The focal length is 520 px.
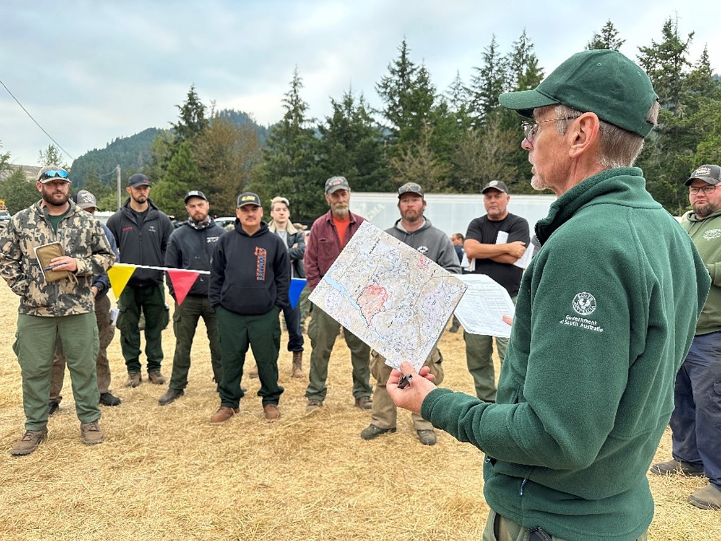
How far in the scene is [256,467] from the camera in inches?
167

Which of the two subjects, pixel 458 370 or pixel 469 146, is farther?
pixel 469 146

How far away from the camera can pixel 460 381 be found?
22.4ft

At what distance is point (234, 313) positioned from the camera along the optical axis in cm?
525

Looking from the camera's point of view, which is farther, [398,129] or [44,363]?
[398,129]

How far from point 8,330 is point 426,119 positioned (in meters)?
33.4

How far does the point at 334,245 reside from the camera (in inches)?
223

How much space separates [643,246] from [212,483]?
372cm

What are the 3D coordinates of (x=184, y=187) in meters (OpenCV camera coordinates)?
(-13.78, -6.48, 40.69)

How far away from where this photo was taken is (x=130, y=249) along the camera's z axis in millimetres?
6320

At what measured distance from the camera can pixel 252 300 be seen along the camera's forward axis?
17.0 ft

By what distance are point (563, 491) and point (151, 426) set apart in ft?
15.4

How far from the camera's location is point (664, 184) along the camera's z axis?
27359 millimetres

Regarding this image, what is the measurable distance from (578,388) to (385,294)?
102 cm

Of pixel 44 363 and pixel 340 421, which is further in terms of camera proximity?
pixel 340 421

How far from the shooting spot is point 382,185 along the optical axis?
34.2m

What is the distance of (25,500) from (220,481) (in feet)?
4.34

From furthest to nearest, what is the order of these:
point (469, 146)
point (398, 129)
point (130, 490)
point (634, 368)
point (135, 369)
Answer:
point (398, 129)
point (469, 146)
point (135, 369)
point (130, 490)
point (634, 368)

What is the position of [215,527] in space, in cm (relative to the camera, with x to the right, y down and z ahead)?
(-94, 166, 336)

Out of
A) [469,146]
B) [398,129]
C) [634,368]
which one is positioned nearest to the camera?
[634,368]

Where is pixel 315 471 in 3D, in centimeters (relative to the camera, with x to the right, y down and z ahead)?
(-36, 162, 418)

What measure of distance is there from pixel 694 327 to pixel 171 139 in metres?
60.6

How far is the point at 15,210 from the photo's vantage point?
155ft
